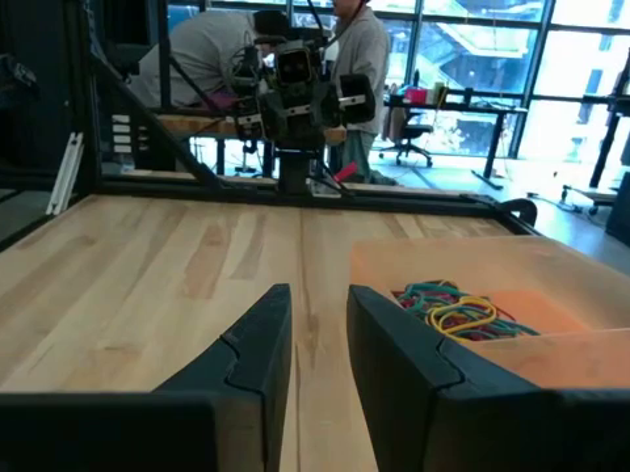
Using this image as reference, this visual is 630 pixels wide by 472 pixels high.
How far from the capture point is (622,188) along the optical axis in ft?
10.206

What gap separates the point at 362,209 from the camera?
2.499 feet

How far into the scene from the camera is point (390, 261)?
46.8 cm

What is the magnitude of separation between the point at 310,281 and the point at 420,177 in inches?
134.91

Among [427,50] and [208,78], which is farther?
[427,50]

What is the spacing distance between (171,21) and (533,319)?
5.797 ft

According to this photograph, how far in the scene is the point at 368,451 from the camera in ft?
0.946

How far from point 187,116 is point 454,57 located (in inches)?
135.57

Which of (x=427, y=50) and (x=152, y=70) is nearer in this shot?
(x=152, y=70)

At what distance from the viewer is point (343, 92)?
57.1 centimetres

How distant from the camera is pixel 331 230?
0.664 metres

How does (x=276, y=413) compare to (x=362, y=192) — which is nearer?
(x=276, y=413)

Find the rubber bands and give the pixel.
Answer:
(454, 308)

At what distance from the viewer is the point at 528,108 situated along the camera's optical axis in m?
4.301

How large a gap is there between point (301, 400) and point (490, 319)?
0.189 meters

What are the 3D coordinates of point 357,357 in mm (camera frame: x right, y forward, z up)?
(9, 97, -27)

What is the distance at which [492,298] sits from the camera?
0.501 metres

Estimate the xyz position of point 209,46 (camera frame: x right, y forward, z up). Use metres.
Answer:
(-0.424, 1.683, 0.760)
